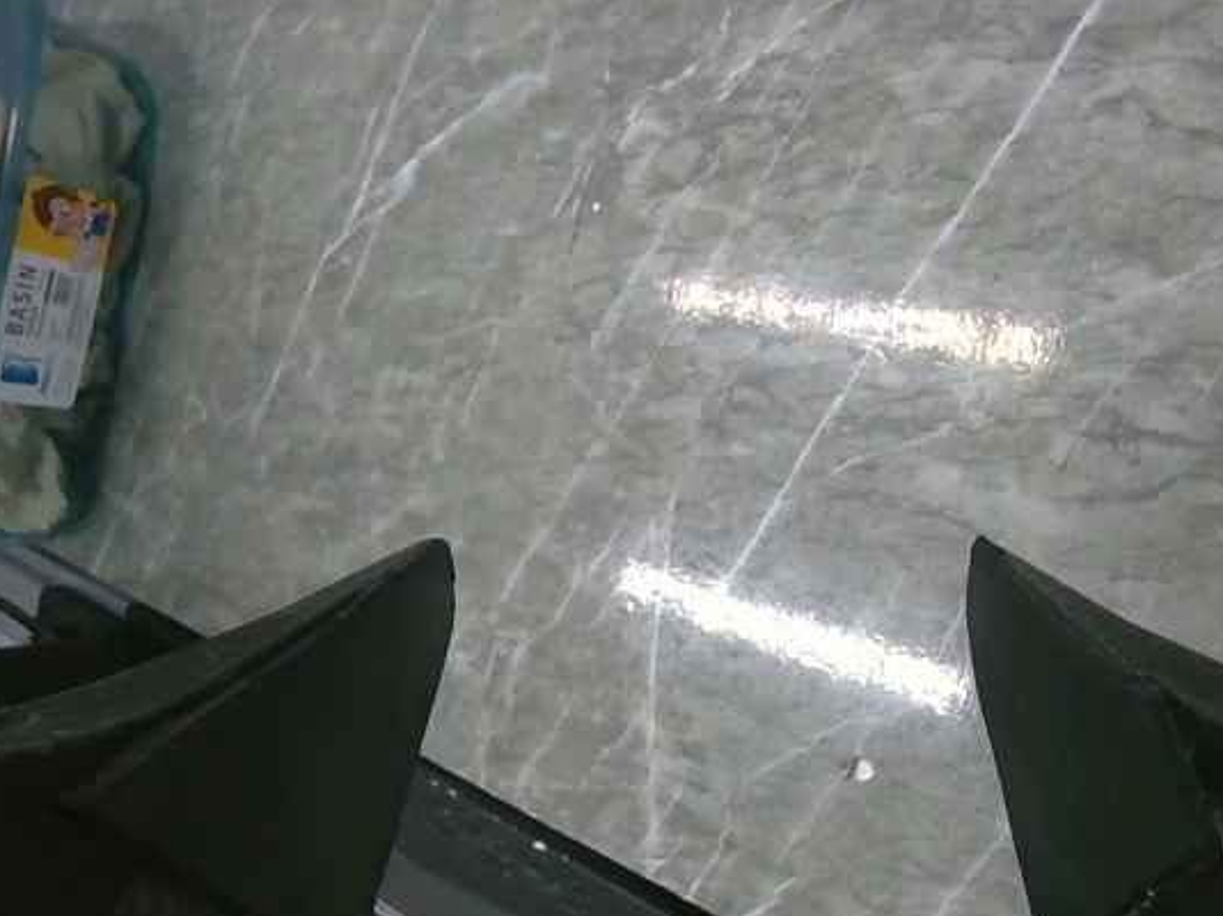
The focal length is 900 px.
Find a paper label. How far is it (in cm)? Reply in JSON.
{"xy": [65, 225], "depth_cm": 49.0}
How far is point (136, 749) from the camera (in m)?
0.07
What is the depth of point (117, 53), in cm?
52.9
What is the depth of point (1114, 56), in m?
0.28
